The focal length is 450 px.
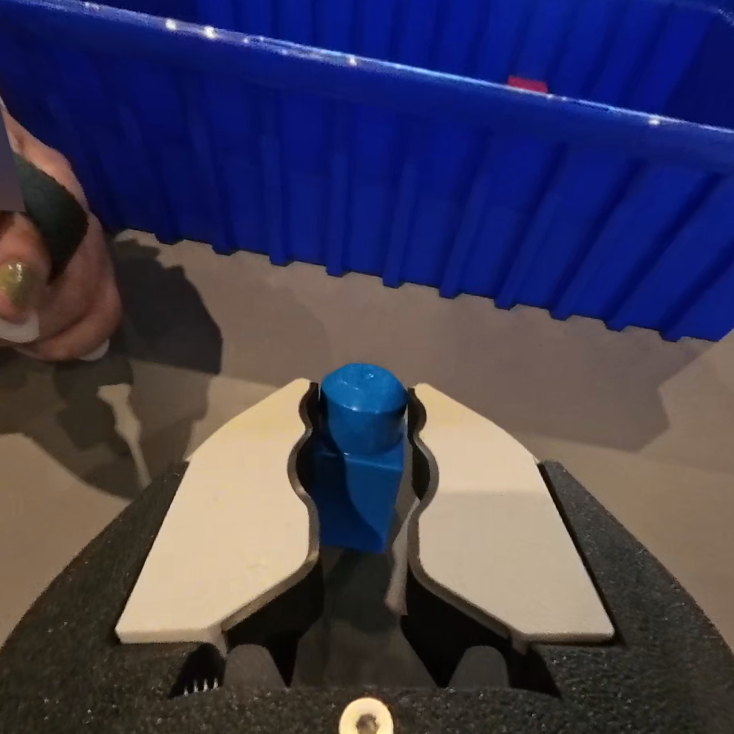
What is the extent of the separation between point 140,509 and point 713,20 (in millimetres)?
477

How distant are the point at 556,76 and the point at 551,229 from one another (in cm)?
24.3

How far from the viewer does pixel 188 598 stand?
6.2 centimetres

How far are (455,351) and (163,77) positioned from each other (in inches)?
6.73

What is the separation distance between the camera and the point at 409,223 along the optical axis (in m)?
0.228

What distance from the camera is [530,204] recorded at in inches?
8.42

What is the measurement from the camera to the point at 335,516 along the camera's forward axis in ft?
0.448

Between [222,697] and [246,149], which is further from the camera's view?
[246,149]

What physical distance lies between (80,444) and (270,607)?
149 mm

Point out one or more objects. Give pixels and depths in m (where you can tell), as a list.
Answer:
- red block (528, 83)
- blue one-stud block (357, 470): 0.128 m
- blue bin (410, 165): 0.206 m

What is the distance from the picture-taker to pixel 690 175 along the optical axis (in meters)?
0.193

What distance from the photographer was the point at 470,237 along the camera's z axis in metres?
0.226

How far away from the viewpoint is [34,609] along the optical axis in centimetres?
6.0

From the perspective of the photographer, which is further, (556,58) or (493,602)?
(556,58)

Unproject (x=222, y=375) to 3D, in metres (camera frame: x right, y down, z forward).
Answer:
(-0.065, 0.006, 0.204)

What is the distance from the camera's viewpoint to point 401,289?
0.845 feet

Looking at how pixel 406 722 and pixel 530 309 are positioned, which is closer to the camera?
pixel 406 722

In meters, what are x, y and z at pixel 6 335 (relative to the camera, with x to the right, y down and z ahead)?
(-0.090, -0.007, 0.113)
